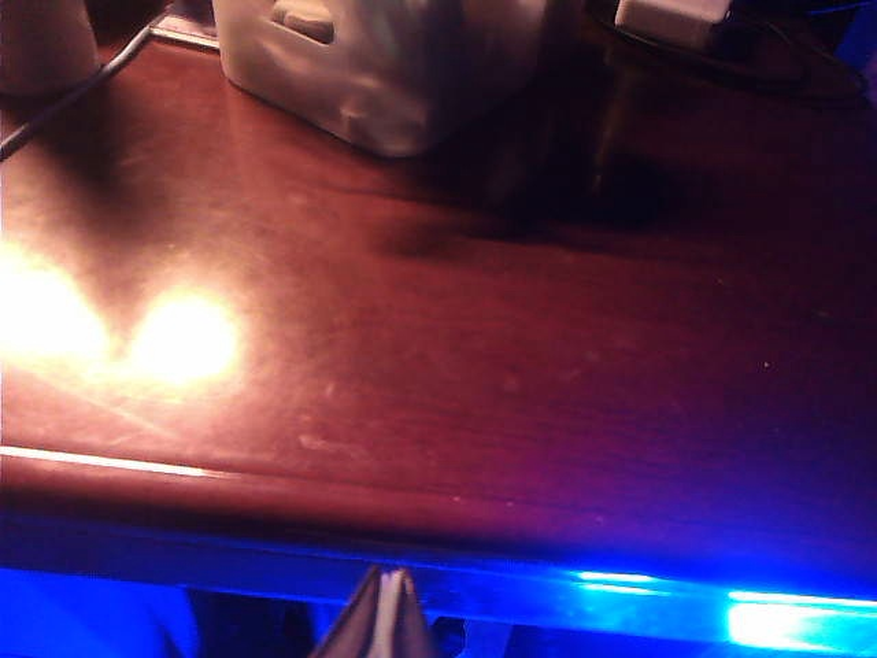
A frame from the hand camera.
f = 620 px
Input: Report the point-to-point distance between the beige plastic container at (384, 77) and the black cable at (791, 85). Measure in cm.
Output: ~31.9 centimeters
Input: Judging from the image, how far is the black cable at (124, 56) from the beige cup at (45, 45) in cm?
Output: ~5.5 centimeters
